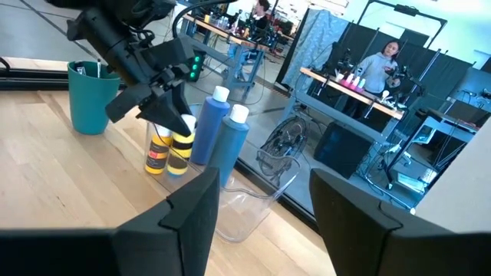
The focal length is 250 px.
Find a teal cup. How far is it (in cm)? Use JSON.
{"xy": [93, 90], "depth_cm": 43.3}
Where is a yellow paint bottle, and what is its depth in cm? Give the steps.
Pixel: (181, 148)
Endpoints: (171, 142), (191, 147)
Size in the image = √((191 − 171)² + (147 − 142)²) = 21 px
True size ≈ 3.2 cm
Depth = focal length × true size ÷ size in the image = 250 × 3.2 ÷ 21 = 38.1 cm
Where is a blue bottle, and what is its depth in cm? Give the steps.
Pixel: (234, 127)
Endpoints: (216, 140), (240, 149)
Size in the image = √((240 − 216)² + (149 − 140)²) = 26 px
True size ≈ 4.1 cm
Depth = focal length × true size ÷ size in the image = 250 × 4.1 ÷ 26 = 39.4 cm
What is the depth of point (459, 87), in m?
2.53
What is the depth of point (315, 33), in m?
4.06
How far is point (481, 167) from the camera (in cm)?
25.7
